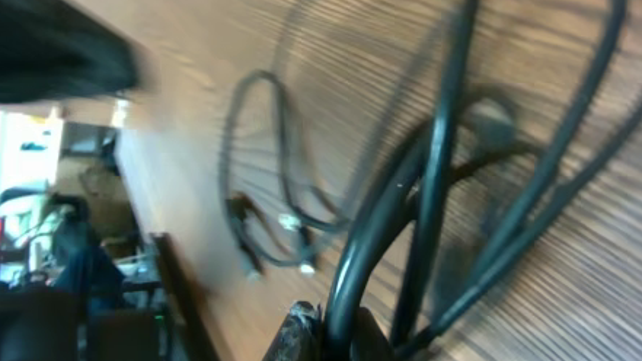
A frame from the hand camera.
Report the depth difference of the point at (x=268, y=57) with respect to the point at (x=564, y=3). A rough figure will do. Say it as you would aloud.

Eight inches.

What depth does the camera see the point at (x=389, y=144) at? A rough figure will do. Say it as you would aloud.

Ten inches.

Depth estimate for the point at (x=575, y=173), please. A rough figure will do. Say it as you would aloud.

Six inches.

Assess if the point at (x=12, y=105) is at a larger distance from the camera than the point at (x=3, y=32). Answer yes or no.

Yes.

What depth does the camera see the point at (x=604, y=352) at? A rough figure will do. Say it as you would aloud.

Six inches.

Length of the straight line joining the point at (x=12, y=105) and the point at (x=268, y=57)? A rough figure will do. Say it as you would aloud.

Nine inches.

